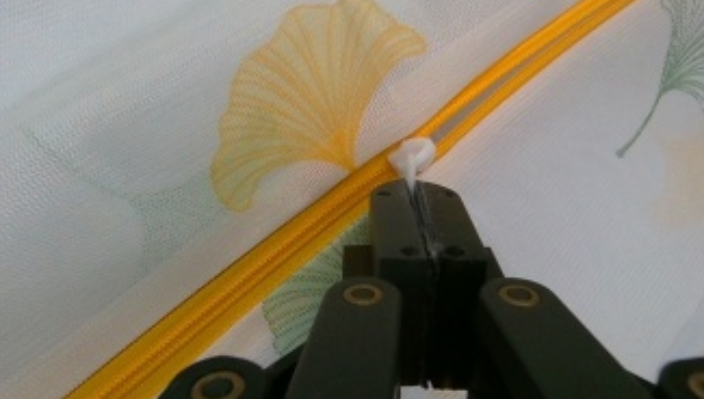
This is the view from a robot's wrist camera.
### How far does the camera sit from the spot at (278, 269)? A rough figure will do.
10 cm.

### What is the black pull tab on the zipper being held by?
The pull tab is white, not black; the gripper holds it.

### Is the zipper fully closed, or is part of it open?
Part of it is open.

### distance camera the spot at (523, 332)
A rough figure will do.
6 cm.

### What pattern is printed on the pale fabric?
Fan-shaped leaves with fine lines.

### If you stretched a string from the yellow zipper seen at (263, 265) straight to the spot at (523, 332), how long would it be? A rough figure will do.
6 cm.

